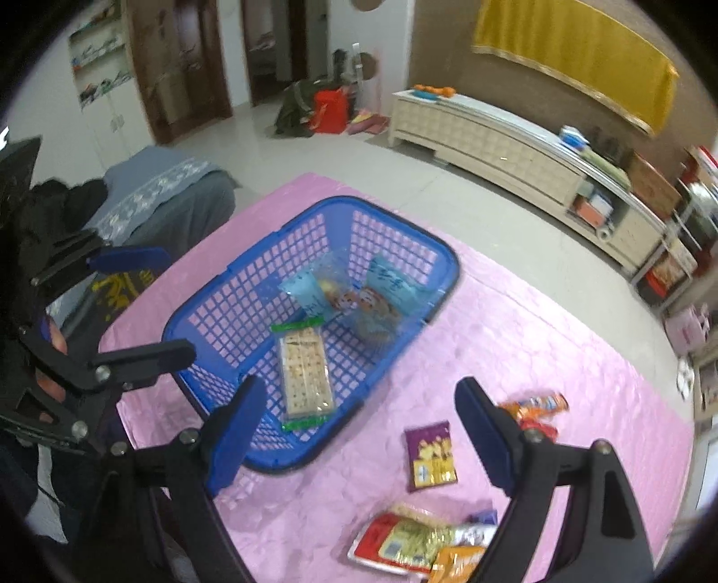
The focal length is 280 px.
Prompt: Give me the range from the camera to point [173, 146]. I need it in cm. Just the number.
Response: 179.3

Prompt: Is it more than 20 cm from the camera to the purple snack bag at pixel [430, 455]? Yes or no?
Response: yes

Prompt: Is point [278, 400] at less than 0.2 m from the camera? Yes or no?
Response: no

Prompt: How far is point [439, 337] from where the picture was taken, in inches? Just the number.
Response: 13.7

